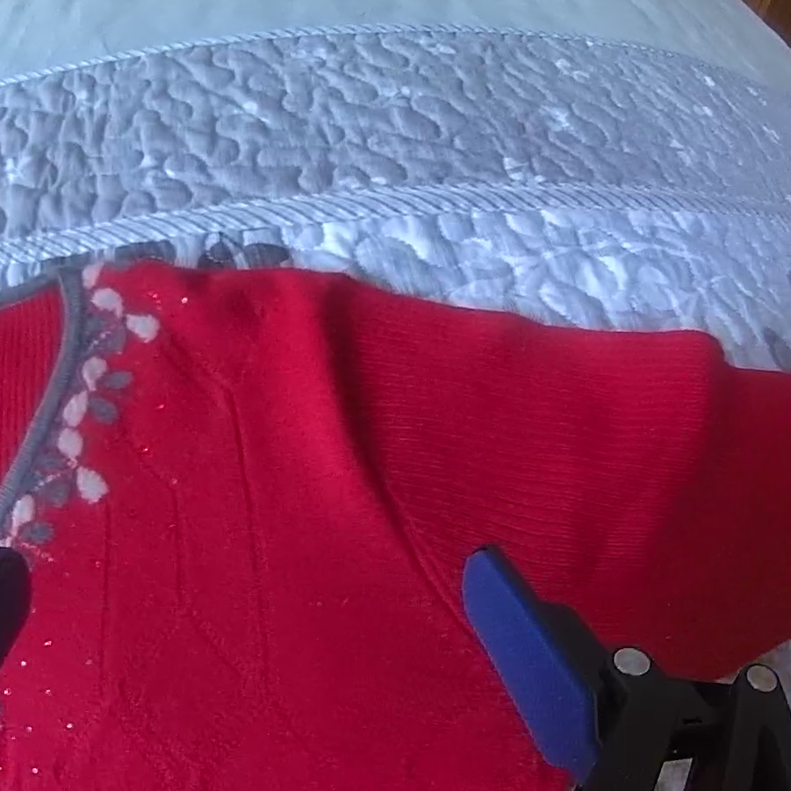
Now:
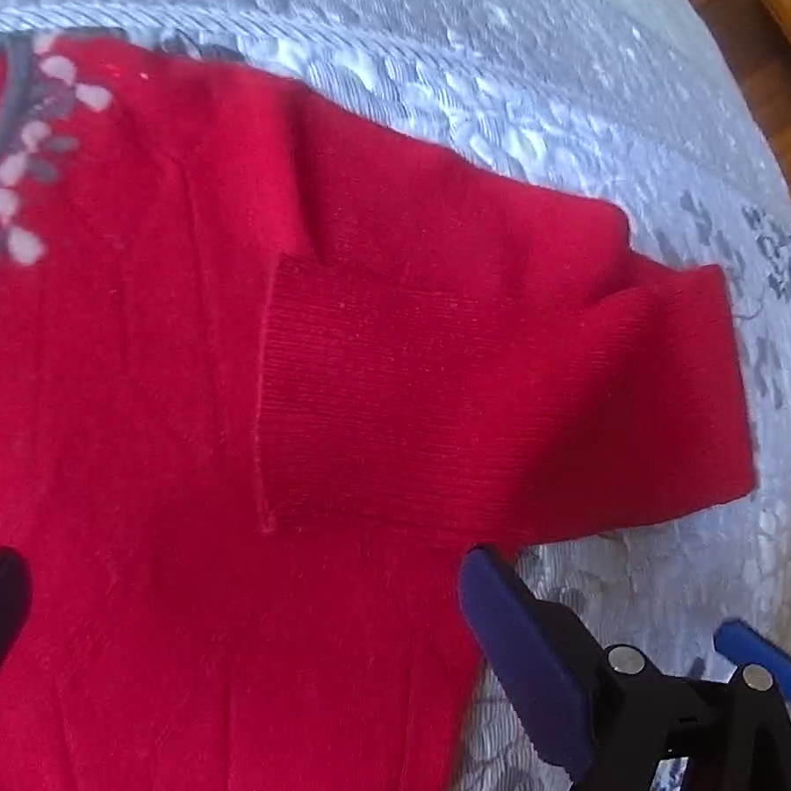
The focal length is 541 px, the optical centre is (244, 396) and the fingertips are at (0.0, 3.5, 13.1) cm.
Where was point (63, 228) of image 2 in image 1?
[123, 466]
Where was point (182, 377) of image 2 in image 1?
[233, 608]
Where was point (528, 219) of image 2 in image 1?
[603, 376]
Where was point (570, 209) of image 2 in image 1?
[651, 350]
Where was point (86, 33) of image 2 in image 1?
[133, 255]
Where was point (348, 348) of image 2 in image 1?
[392, 572]
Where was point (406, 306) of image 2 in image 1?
[464, 513]
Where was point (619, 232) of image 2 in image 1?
[709, 364]
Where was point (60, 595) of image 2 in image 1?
[120, 787]
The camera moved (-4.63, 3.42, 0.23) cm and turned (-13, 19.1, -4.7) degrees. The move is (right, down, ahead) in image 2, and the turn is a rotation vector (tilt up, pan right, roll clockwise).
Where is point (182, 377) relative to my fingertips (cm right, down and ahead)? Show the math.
Same point in image 1: (233, 608)
Lens distortion: small
Corrected for the turn = (233, 608) rotated by (13, -19.1, 4.7) degrees = (37, 475)
Parallax in x = 37 - 182 = -145 px
Pixels from centre = 37 - 244 = -207 px
Depth = (focal length * move right - pixels from centre * move ahead) / parallax = (541 * (-4.63) - (-207) * 0.23) / (-145) = (-2504.83 - (-47.61)) / (-145) = -2457.22 / (-145) = 16.9 cm
Right of the camera = (x - centre x) * depth / focal length = (182 - 244) * 16.9 / 541 = -1.9 cm
Down from the camera = (y - centre y) * depth / focal length = (377 - 396) * 16.9 / 541 = -0.6 cm
From the fingertips = (right, down, depth) - fingertips = (-1.9, -0.6, 16.9) - (0.0, 3.5, 13.1) = (-1.9, -4.1, 3.8) cm
Would closing now pinch that exact spot? no
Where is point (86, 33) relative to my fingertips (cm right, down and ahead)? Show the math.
Same point in image 1: (133, 255)
Lens distortion: too large to triangulate
Depth by eye ~ 17.6 cm
Right of the camera ~ -6.4 cm
Down from the camera ~ -14.7 cm
From the fingertips = (right, down, depth) - fingertips = (-6.4, -14.7, 17.6) - (0.0, 3.5, 13.1) = (-6.4, -18.2, 4.5) cm
Would closing now pinch that exact spot? no
